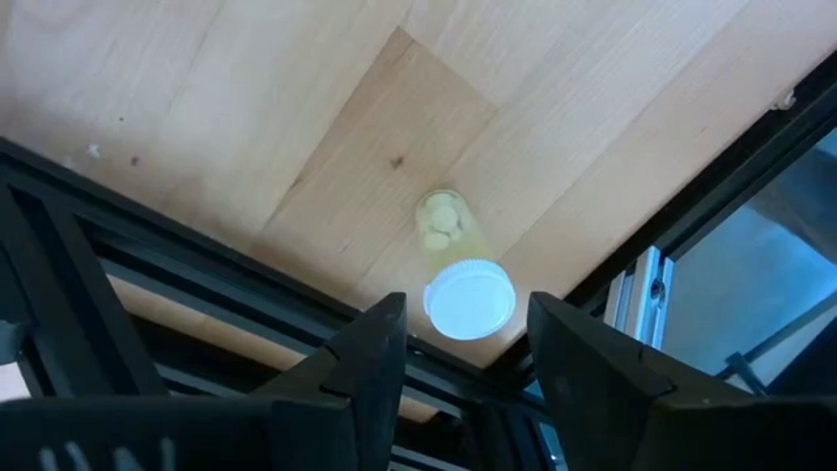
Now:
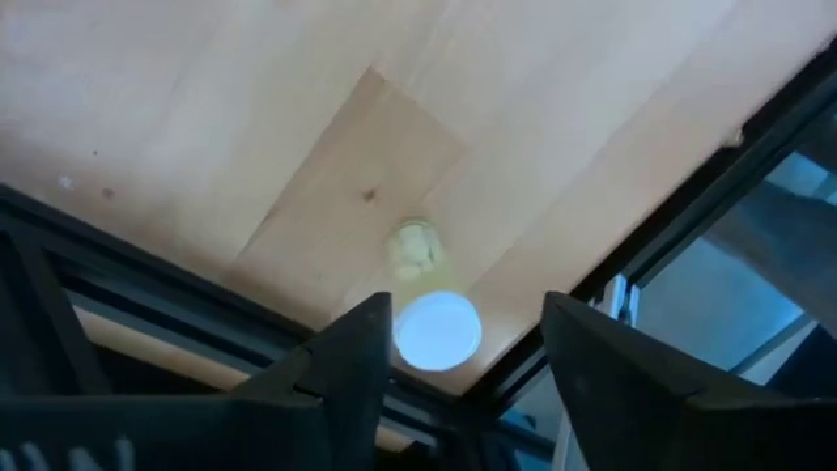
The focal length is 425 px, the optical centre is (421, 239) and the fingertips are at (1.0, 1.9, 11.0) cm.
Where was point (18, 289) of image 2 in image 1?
[55, 257]
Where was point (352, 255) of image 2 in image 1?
[379, 225]
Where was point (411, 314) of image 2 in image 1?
[442, 282]
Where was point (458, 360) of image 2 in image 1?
[486, 331]
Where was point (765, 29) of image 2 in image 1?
out of view
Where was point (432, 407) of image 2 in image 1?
[458, 379]
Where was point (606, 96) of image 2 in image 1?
[647, 54]
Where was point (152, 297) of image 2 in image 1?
[182, 266]
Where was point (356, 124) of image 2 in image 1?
[383, 88]
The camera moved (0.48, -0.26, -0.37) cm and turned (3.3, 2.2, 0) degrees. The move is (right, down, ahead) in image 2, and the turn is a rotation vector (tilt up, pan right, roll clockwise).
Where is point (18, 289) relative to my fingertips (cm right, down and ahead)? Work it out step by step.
Match in image 1: (55, 257)
Lens distortion: small
Corrected for the turn = (55, 257) rotated by (-3.3, -2.2, 0) degrees = (24, 283)
Shift in x = 24 − 18 = 6 px, too small to triangulate
Estimated depth ≈ 12.5 cm
Right of the camera = (x − centre x) × depth / focal length = (18 − 421) × 12.5 / 425 = -11.9 cm
Down from the camera = (y − centre y) × depth / focal length = (289 − 239) × 12.5 / 425 = 1.5 cm
Offset = (right, down, depth) − fingertips = (-11.9, 1.5, 12.5) − (1.0, 1.9, 11.0) = (-12.9, -0.4, 1.5) cm
Between the fingers? no
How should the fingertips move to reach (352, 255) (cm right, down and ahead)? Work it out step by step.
Match in image 1: (379, 225)
Lens distortion: small
Corrected for the turn = (379, 225) rotated by (-3.3, -2.2, 0) degrees = (362, 249)
Shift in x = 362 − 352 = 10 px
Pixels from centre = 362 − 421 = -59 px
Depth = (focal length × move right − pixels from centre × move ahead) / shift = (425 × 0.48 − (-59) × (-0.37)) / 10 = (204 − 21.83) / 10 = 182.17 / 10 = 18.2 cm
Right of the camera = (x − centre x) × depth / focal length = (352 − 421) × 18.2 / 425 = -3.0 cm
Down from the camera = (y − centre y) × depth / focal length = (255 − 239) × 18.2 / 425 = 0.7 cm
Offset = (right, down, depth) − fingertips = (-3.0, 0.7, 18.2) − (1.0, 1.9, 11.0) = (-4.0, -1.2, 7.2) cm
Between the fingers? no
